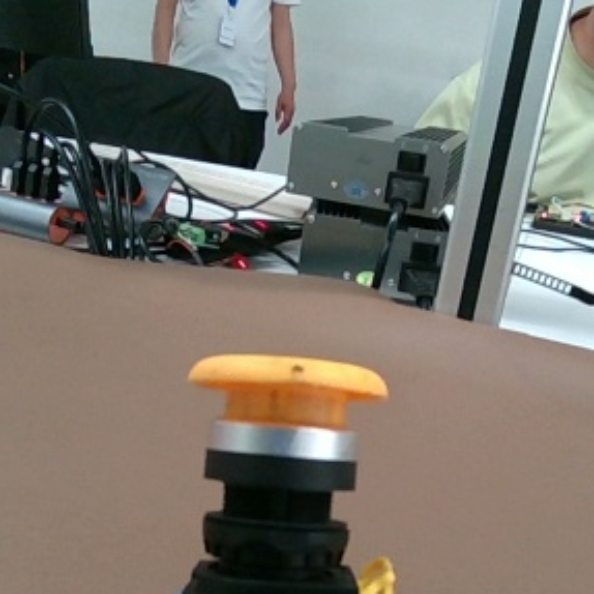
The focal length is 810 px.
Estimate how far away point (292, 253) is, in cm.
72.6
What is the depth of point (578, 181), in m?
1.46
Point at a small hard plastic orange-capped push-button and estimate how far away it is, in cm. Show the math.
Pixel: (272, 388)
Edge pixels: (203, 385), (382, 397)
Size in pixels = √((382 − 203)² + (397 − 385)²) = 179 px
True size ≈ 3.1 cm
Depth = focal length × true size / size in pixels = 810 × 3.1 / 179 = 14.0 cm
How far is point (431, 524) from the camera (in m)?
0.29
